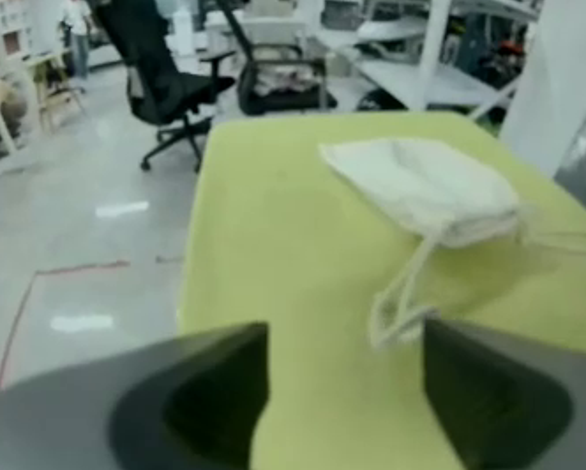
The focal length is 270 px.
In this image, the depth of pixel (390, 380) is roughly 7.7 inches.
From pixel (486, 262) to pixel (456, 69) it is 58.9 inches.
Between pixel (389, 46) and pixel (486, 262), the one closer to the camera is pixel (486, 262).
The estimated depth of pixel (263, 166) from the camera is 15.7 inches.
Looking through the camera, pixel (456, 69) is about 45.2 inches away.
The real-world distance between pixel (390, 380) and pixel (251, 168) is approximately 13.0 inches.
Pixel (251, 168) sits 15.7 inches from the camera.
